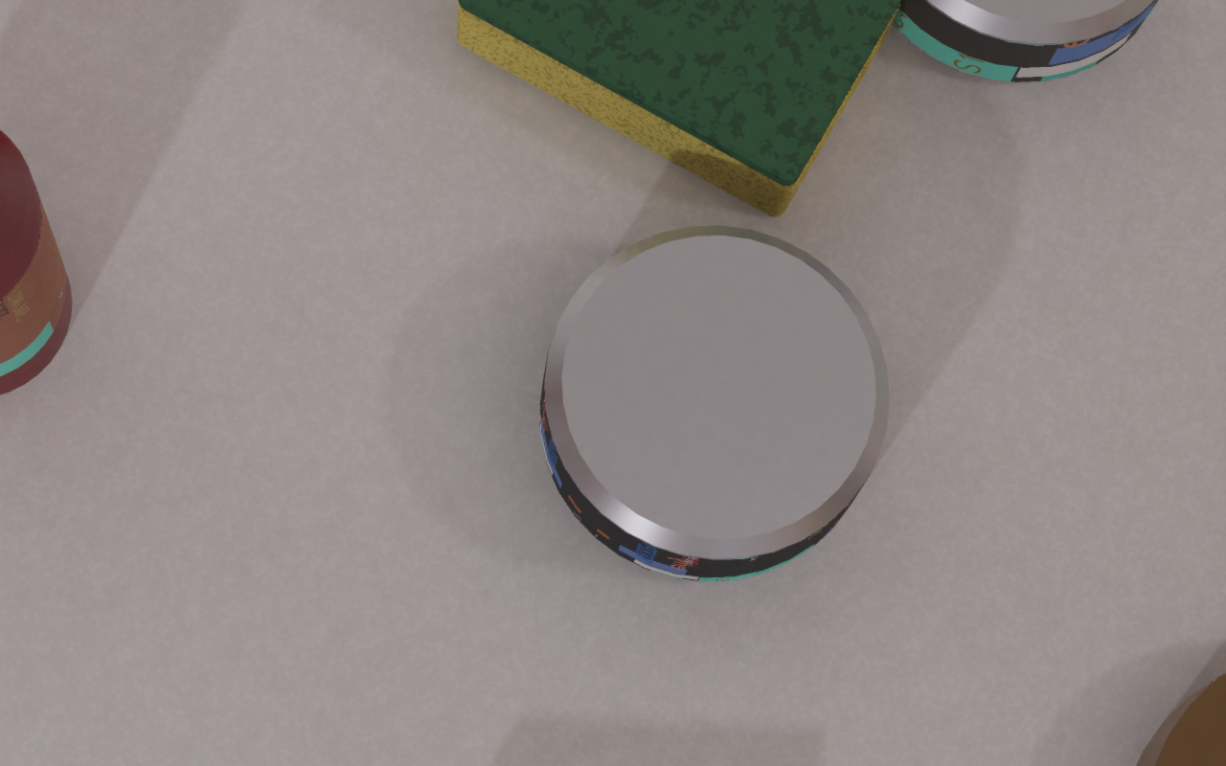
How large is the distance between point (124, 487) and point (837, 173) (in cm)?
20.2

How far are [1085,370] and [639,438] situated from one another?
128 millimetres

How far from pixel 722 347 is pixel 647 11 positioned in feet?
0.30

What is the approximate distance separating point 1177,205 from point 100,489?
11.42 inches

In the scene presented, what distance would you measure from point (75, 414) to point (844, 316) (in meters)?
0.19

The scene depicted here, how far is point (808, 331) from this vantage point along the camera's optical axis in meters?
0.70

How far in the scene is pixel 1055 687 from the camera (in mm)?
712

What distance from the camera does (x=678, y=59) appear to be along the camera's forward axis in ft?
2.36

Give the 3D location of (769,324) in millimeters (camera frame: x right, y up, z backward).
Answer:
(38, 14, -696)

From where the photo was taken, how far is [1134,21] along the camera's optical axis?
736 mm

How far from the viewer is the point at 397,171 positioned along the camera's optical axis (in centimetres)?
73.7

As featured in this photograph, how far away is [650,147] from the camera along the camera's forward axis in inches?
29.14

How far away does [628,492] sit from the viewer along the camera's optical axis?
68.2 centimetres

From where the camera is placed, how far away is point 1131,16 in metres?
0.73

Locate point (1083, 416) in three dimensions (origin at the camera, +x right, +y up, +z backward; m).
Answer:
(0.122, -0.009, -0.732)

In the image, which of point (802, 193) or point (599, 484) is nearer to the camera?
point (599, 484)

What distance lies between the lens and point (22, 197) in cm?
64.4

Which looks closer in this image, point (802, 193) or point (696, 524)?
point (696, 524)

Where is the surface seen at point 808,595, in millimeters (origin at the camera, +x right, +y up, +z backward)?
(49, -53, -714)

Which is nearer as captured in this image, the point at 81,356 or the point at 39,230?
the point at 39,230
